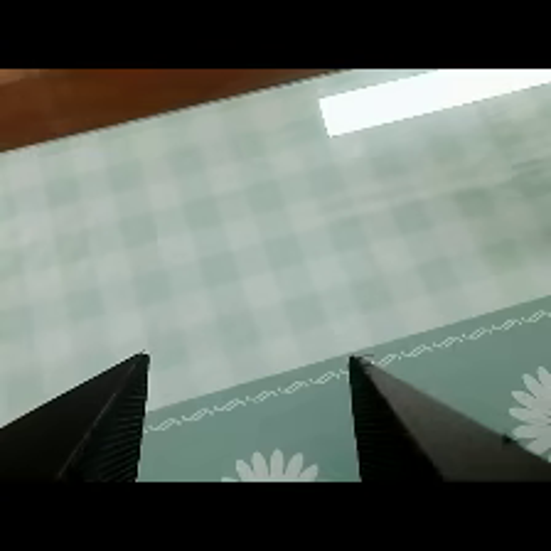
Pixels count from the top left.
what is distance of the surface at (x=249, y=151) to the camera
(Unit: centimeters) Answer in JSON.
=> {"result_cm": 72.3}
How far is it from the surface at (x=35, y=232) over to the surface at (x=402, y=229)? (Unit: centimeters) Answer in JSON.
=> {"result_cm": 42.4}
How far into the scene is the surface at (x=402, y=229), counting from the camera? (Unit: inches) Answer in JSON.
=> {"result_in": 26.7}
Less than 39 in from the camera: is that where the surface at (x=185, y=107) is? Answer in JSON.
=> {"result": true}
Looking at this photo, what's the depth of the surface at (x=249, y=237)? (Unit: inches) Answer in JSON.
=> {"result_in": 26.7}
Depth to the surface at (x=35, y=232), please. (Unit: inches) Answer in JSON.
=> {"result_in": 27.0}
